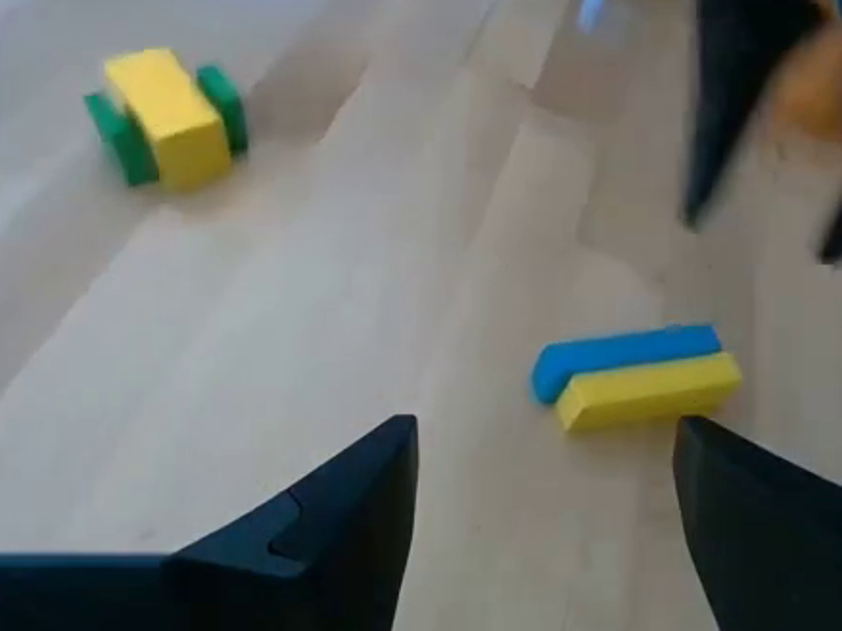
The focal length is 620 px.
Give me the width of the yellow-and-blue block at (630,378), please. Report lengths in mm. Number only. 35
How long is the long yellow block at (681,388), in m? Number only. 0.075
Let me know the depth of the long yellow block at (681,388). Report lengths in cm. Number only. 24.3
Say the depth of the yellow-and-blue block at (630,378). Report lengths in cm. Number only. 24.1
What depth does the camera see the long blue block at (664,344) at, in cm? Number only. 25.2
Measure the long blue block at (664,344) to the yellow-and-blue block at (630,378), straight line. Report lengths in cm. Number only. 2.4
